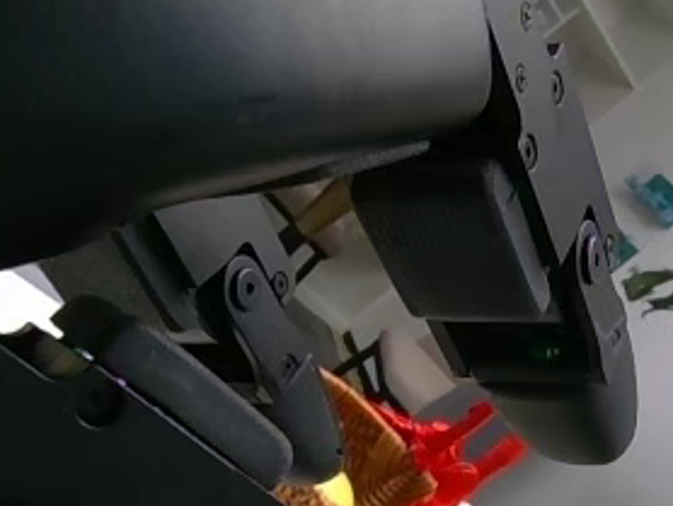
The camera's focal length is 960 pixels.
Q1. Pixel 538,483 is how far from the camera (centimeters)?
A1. about 289.6 centimeters

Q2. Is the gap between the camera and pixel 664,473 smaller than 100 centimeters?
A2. no

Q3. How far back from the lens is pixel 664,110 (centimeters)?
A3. about 344.7 centimeters

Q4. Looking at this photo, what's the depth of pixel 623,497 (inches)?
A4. about 106.2 inches

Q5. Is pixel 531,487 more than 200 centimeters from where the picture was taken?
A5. yes

